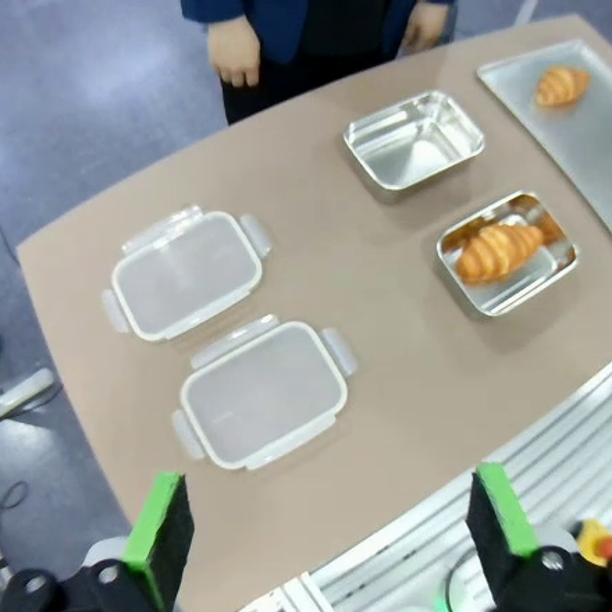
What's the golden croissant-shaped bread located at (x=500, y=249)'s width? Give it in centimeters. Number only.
6.9

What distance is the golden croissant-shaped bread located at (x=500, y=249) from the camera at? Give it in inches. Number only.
24.9

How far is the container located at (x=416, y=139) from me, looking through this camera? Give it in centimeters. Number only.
72.8

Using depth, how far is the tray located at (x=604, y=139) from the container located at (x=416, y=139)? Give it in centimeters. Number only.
35.7

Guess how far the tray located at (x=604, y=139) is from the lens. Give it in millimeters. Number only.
754

